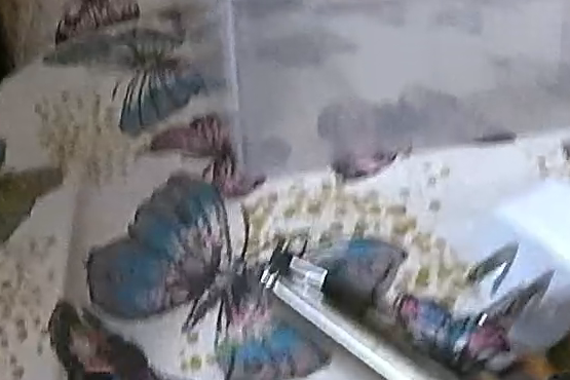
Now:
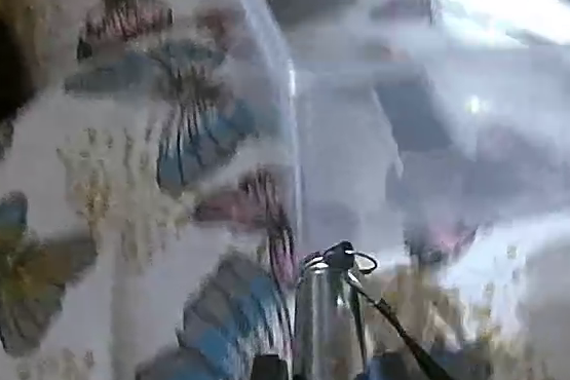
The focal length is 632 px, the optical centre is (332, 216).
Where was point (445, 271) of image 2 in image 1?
[366, 182]
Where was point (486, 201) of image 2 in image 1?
[406, 135]
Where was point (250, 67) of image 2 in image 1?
[203, 45]
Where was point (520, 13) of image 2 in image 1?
hidden
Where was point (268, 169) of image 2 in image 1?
[216, 114]
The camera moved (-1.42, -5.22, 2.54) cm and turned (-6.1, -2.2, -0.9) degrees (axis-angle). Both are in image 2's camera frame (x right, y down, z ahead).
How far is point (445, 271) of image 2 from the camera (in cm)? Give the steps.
Match in image 1: (366, 182)
Lens distortion: small
Corrected for the turn = (366, 182) rotated by (6.1, 2.2, 0.9) degrees = (392, 114)
Disparity in y = 114 - 271 = -157 px
Pixels from centre = 114 - 216 = -102 px
Depth = (focal length * move down - pixels from centre * move ahead) / disparity = (632 * (-5.22) - (-102) * 2.54) / (-157) = (-3299.04 - (-259.08)) / (-157) = -3039.96 / (-157) = 19.4 cm
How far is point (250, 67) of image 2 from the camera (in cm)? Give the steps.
Match in image 1: (203, 45)
Lens distortion: too large to triangulate
Depth by eye ~ 27.1 cm
